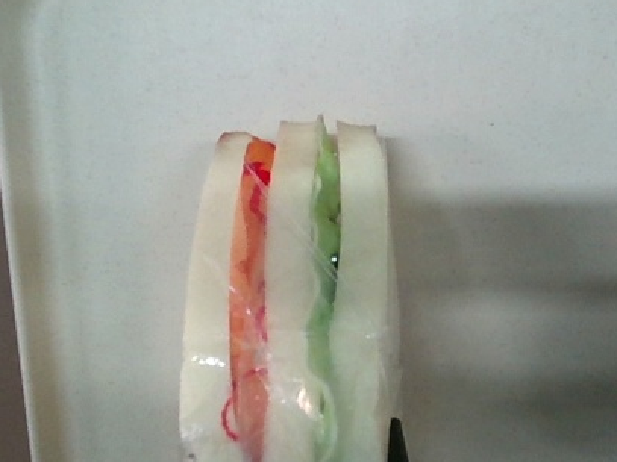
Prompt: Find the distance between the sandwich at (290, 347) and the camera. Reply in plain English.
Response: The camera is 12.4 cm from the sandwich at (290, 347).

Prompt: Find the distance between the surface at (534, 265) and the camera. Reply in plain English.
Response: The camera is 17.7 cm from the surface at (534, 265).

Prompt: Find the distance between the surface at (429, 326) and the camera. Reply in plain English.
Response: The camera is 18.6 cm from the surface at (429, 326).

Prompt: Find the distance between the surface at (75, 453) and the camera. Reply in plain English.
Response: The camera is 21.9 cm from the surface at (75, 453).

Prompt: Find the distance between the surface at (178, 187) and the camera. Reply in plain English.
Response: The camera is 19.4 cm from the surface at (178, 187).

